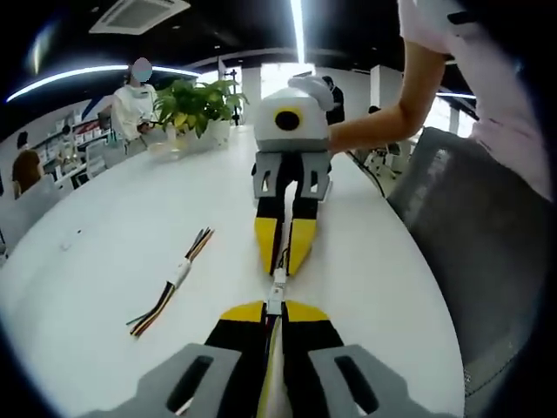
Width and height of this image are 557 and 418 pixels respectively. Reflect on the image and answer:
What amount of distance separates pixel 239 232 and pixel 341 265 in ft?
0.419

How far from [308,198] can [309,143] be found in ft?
0.192

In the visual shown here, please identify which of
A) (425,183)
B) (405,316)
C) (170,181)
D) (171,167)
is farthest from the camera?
(171,167)

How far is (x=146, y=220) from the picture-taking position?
9.75 inches

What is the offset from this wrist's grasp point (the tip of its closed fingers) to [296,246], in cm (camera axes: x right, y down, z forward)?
(1.8, -2.6, 2.8)

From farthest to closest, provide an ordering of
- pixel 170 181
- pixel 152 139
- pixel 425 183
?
pixel 152 139
pixel 170 181
pixel 425 183

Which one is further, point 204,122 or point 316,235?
point 204,122

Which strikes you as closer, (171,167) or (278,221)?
(278,221)

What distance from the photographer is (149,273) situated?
16.1 centimetres

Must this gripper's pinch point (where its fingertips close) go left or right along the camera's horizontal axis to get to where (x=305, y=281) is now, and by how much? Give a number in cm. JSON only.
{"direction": "right", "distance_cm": 2.8}

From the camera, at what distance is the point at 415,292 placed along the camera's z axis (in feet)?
0.447

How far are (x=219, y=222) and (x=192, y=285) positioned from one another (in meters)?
0.107

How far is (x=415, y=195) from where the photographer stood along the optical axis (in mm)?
236

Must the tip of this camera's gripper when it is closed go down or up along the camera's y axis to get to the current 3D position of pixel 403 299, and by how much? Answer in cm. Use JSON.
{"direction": "down", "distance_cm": 2.9}

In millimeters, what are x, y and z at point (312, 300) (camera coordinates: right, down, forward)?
(30, 72, 144)

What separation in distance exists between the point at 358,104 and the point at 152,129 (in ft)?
16.372

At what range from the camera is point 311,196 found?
16.9 centimetres

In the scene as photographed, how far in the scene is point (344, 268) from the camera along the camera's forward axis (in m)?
0.174

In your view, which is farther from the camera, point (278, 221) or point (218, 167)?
point (218, 167)

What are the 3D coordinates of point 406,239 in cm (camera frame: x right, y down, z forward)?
(17.6, 3.2, 20.5)

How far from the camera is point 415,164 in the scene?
0.253 metres

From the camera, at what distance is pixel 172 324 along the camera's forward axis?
0.382 ft

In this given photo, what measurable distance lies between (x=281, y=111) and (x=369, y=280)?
0.181 m

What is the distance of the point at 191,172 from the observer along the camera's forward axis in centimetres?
44.0

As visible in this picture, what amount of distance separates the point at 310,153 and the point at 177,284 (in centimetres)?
19.2

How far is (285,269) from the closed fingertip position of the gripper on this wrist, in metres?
0.032

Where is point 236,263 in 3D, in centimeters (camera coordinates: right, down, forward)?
(-4.3, 4.9, 18.3)
